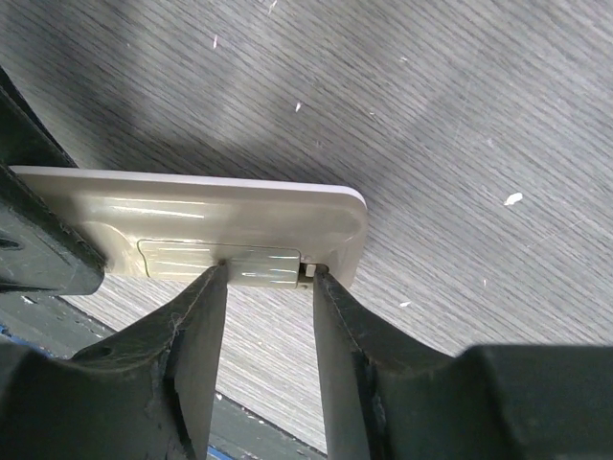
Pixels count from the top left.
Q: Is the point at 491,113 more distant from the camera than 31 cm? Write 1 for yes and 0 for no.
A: 0
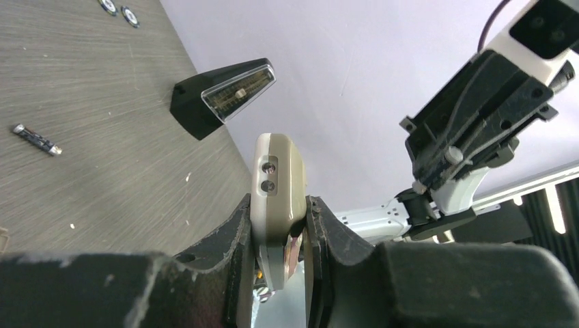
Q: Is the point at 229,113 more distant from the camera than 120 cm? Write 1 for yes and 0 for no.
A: 0
